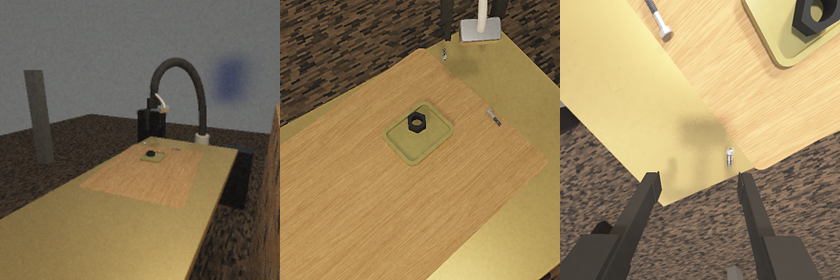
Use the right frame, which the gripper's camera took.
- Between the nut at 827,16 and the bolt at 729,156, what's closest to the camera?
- The nut
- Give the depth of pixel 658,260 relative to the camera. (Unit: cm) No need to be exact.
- About 204 centimetres
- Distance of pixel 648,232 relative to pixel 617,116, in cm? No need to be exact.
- About 196 centimetres
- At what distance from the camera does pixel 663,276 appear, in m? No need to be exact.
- About 2.22 metres
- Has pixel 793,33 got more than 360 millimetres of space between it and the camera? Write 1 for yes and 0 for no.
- 0
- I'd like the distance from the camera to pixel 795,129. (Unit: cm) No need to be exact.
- About 23 centimetres
